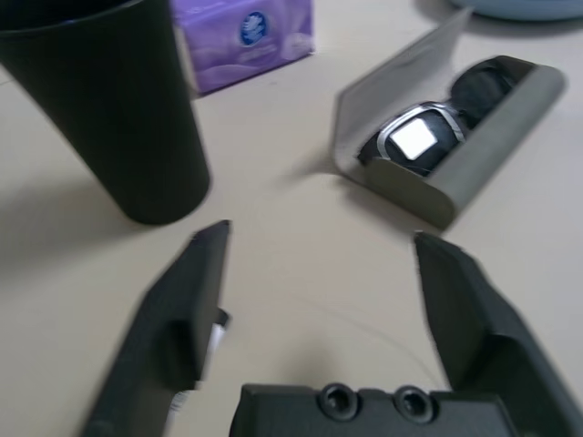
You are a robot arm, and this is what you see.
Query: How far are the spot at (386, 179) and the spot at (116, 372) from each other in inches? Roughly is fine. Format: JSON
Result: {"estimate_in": 7}
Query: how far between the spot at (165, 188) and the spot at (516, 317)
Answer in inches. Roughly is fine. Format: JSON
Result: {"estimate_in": 7}
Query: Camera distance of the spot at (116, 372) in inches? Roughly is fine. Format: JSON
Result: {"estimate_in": 3}
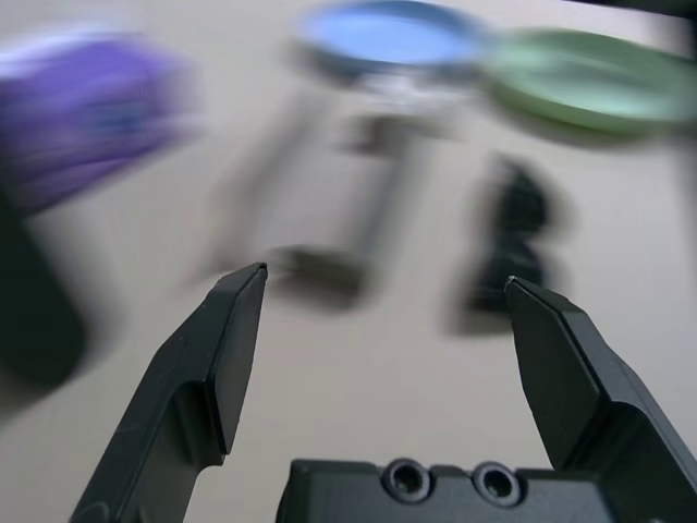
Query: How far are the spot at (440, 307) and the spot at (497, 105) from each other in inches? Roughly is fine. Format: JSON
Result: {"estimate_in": 10}
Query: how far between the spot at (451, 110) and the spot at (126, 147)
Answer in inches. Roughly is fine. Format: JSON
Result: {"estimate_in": 11}
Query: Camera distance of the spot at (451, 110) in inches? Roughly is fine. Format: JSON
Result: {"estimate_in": 16}
